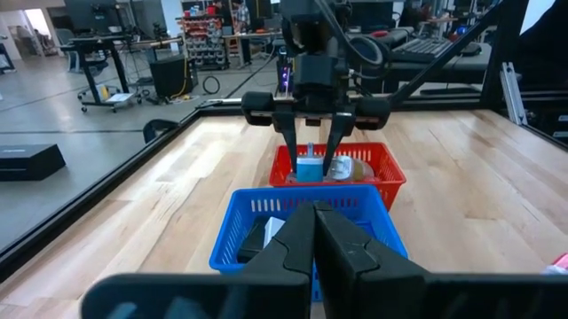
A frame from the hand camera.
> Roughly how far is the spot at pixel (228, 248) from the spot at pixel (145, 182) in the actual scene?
About 27.2 centimetres apart.
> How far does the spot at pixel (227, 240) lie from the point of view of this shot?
Around 26.0 centimetres.
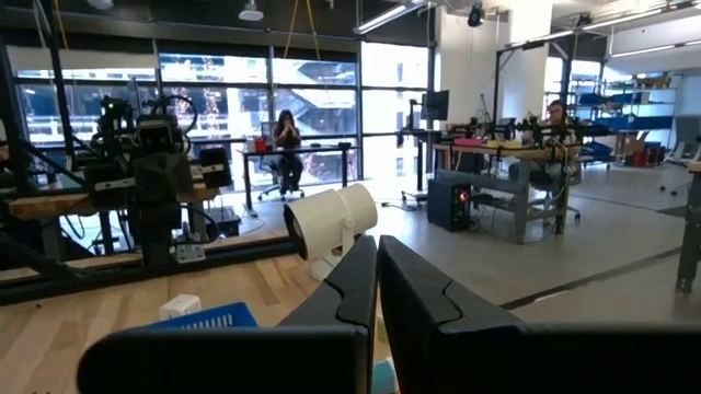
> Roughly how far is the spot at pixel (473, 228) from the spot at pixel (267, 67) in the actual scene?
About 294.3 centimetres apart.
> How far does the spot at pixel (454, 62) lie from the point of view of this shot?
Around 452.5 centimetres.
